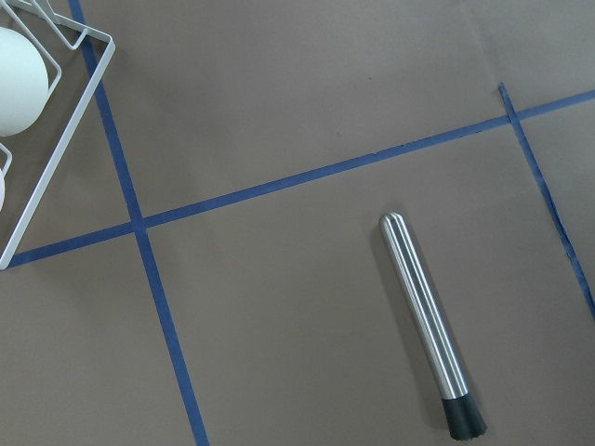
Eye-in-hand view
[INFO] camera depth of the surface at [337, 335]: 39 centimeters.
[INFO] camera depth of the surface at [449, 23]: 48 centimeters.
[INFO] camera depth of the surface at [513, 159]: 46 centimeters.
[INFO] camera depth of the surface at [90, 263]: 37 centimeters.
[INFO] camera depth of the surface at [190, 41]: 42 centimeters.
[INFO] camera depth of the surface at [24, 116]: 30 centimeters.
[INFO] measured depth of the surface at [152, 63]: 41 centimeters.
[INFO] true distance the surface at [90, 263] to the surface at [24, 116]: 13 centimeters.
